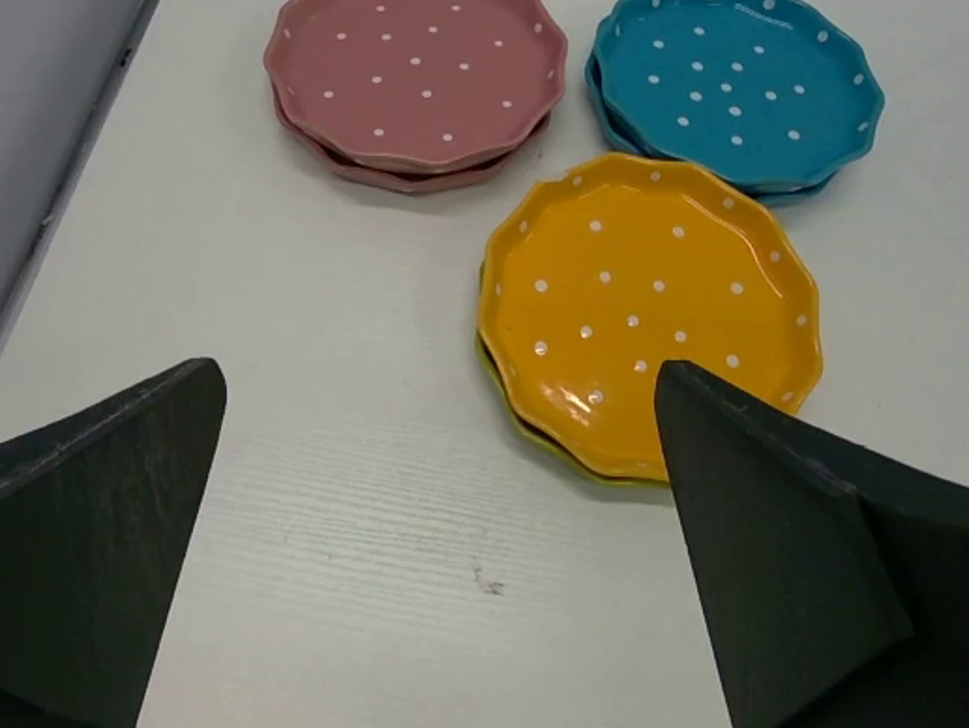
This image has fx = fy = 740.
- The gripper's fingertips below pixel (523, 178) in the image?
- yes
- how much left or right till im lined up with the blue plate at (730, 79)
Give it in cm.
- right: 18.4 cm
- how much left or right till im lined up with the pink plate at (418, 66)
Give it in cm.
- left: 2.7 cm
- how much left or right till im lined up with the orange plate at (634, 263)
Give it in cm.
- right: 10.2 cm
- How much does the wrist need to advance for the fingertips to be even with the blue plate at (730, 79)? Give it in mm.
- 348 mm
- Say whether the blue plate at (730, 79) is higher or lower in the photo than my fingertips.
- higher
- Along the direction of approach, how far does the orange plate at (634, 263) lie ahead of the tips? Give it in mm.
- 201 mm
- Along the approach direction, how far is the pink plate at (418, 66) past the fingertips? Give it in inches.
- 13.2 in
